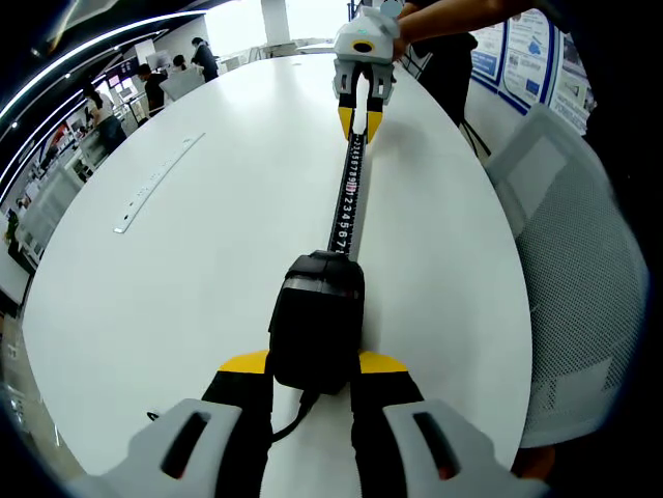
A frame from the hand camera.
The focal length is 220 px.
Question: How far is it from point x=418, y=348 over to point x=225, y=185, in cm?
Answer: ~30 centimetres

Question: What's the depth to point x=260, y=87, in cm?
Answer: ~58 centimetres

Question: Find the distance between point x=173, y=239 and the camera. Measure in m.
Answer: ~0.23 metres

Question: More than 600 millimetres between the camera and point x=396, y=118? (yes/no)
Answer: no

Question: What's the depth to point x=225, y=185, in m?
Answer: ~0.28 metres

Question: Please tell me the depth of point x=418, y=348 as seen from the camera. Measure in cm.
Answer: ~16 centimetres

